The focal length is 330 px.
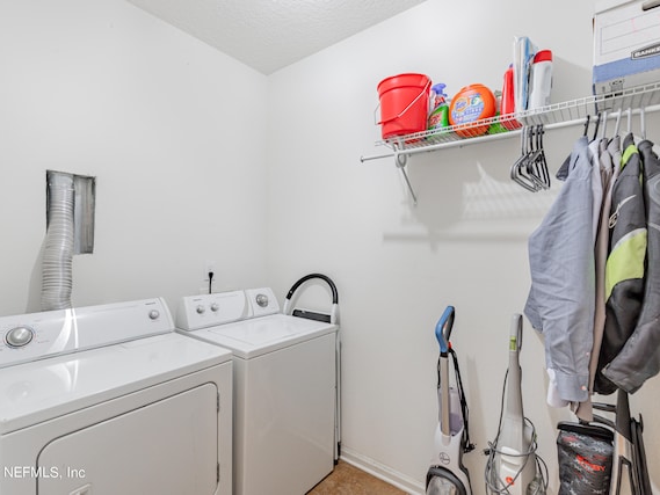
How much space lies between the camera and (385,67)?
6.62 feet

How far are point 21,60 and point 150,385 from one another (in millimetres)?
1585

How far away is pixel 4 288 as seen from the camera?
1.48 meters

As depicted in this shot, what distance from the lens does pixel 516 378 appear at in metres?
1.36

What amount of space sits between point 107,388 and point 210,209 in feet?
4.56

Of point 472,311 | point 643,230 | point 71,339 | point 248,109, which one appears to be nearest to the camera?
point 643,230

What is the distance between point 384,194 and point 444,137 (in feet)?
1.62

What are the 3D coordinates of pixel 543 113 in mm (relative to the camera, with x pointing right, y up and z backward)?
(808, 510, -1271)

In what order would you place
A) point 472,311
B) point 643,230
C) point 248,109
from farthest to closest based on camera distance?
point 248,109 > point 472,311 > point 643,230

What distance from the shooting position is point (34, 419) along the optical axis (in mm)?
952

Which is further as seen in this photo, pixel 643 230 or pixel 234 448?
pixel 234 448

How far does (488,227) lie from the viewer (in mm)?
1656

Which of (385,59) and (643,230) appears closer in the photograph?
(643,230)

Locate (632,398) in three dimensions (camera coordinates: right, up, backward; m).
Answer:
(1.15, -0.57, -1.28)

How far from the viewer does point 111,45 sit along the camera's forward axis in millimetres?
1799

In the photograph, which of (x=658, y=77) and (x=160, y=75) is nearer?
(x=658, y=77)

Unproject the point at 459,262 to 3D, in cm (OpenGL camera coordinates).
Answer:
(67, -8, -174)

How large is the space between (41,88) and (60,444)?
157 centimetres

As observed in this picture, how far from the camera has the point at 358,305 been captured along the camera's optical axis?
6.92ft

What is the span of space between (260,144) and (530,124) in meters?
1.87

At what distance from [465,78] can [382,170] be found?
2.08 ft

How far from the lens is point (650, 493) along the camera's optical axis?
3.37ft

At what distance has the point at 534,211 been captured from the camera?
5.03 ft
